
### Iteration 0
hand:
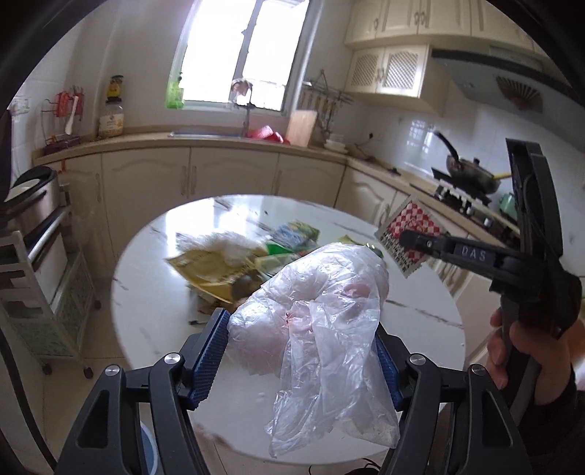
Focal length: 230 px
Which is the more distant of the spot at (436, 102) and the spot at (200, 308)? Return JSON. {"estimate": "spot at (436, 102)"}
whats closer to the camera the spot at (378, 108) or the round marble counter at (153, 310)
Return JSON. {"estimate": "round marble counter at (153, 310)"}
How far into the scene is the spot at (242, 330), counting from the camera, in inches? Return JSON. {"estimate_in": 4.3}
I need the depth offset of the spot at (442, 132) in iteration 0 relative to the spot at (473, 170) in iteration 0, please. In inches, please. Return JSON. {"estimate_in": 15.5}

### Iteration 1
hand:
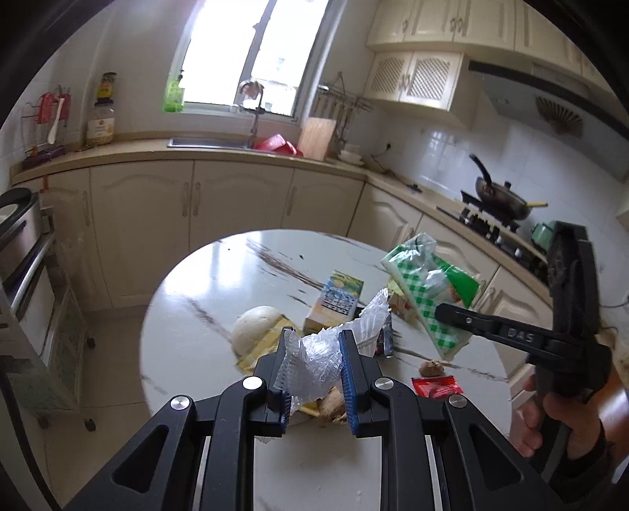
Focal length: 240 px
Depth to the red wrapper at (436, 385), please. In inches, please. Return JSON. {"estimate_in": 10.6}
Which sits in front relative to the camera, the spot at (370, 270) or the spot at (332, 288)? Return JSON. {"estimate": "spot at (332, 288)"}
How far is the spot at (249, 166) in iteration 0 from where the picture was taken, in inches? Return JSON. {"estimate_in": 39.6}

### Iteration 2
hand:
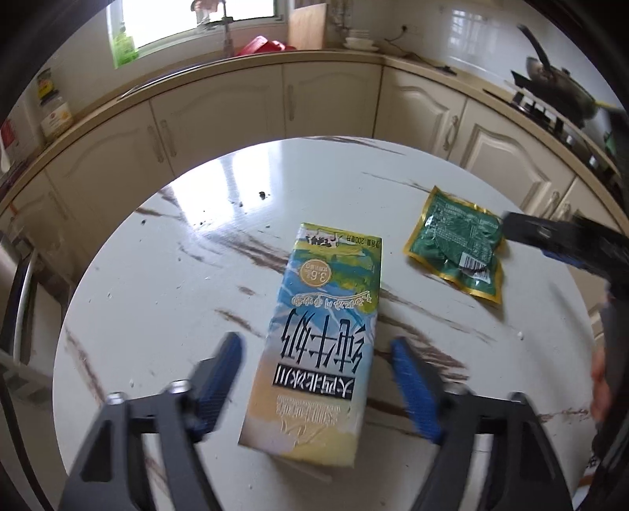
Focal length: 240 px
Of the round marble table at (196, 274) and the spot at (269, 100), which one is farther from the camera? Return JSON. {"estimate": "spot at (269, 100)"}

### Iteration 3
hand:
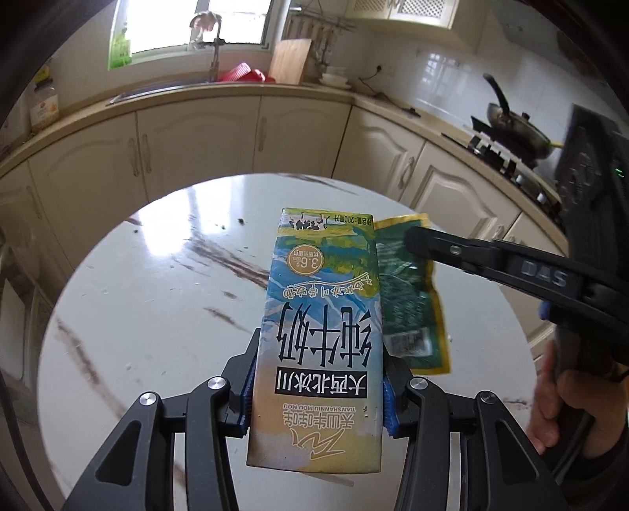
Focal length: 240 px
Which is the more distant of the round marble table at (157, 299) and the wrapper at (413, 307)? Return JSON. {"estimate": "round marble table"}
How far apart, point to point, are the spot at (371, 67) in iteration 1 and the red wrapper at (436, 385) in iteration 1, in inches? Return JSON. {"estimate_in": 75.8}
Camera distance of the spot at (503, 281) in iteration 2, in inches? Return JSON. {"estimate_in": 6.7}
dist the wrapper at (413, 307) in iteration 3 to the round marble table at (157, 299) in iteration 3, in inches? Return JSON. {"estimate_in": 7.2}
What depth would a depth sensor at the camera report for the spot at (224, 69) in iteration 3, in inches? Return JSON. {"estimate_in": 27.7}
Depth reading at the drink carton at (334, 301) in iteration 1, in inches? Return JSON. {"estimate_in": 12.1}
